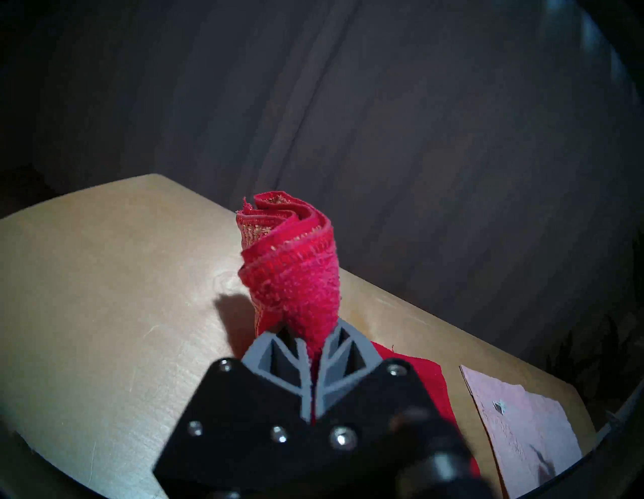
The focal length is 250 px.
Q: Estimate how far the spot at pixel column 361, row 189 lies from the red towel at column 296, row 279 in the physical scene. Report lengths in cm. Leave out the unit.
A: 89.2
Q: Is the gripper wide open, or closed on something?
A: Closed on something
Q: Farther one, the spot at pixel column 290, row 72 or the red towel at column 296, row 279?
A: spot at pixel column 290, row 72
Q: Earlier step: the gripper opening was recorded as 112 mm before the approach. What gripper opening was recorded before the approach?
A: 112 mm
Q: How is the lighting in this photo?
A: The scene is dim, with a dark background and a brighter area on the table.
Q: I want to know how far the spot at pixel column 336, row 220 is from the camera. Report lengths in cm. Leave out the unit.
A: 99.8
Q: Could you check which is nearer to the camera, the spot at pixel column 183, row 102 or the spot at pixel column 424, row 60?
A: spot at pixel column 424, row 60
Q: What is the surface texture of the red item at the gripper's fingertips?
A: Fuzzy, like terry cloth
